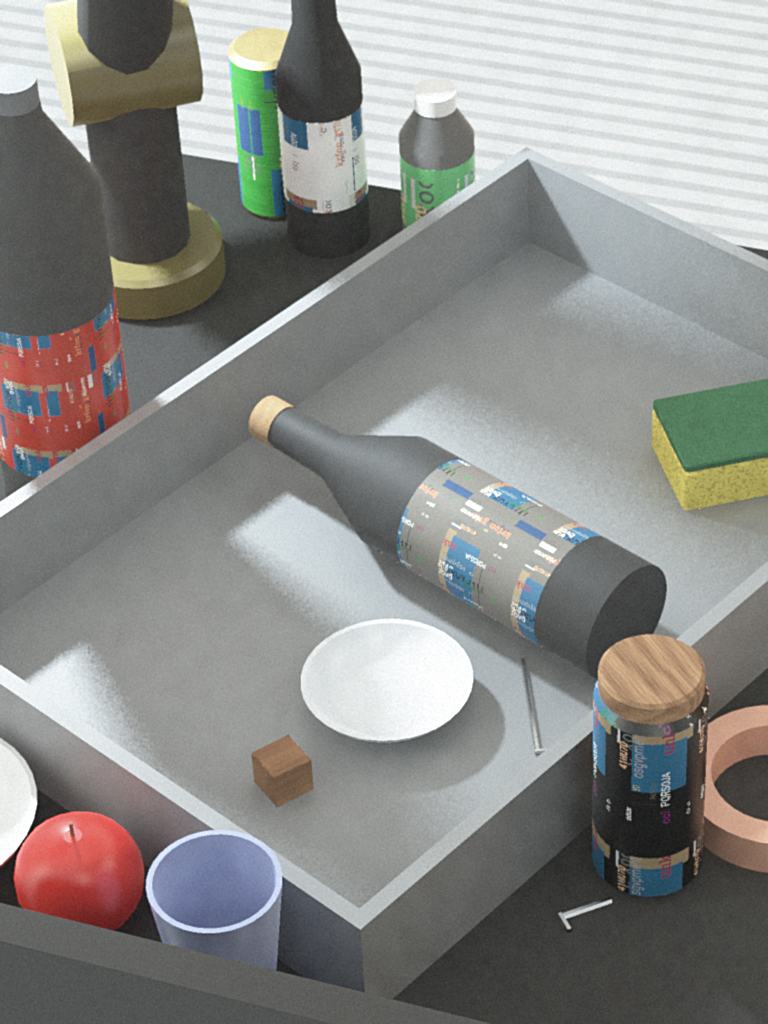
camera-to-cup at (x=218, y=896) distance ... 1.6 m.
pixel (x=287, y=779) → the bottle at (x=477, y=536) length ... 0.2 m.
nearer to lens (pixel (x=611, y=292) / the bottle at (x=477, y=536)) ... The bottle at (x=477, y=536).
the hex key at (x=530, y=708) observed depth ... 1.7 m.
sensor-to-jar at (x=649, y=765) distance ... 1.5 m.
